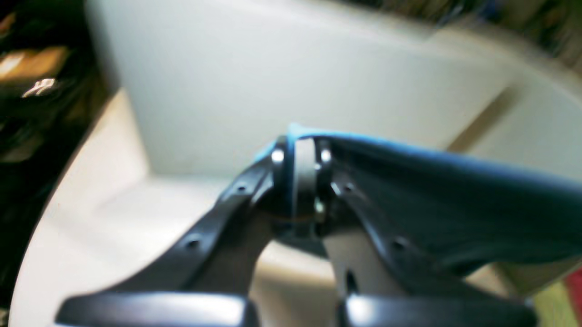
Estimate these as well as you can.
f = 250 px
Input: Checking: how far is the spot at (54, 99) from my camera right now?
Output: 40.9 cm
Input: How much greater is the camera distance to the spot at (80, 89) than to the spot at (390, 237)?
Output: 37.9 cm
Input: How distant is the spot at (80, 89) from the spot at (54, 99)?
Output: 4.7 cm
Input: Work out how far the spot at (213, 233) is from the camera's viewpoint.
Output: 6.6 cm
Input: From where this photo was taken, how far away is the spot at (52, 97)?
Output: 40.5 cm
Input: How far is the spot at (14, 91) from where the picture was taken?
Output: 35.8 cm
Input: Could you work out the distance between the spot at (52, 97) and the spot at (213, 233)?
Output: 52.9 cm
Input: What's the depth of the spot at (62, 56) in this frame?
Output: 41.0 cm
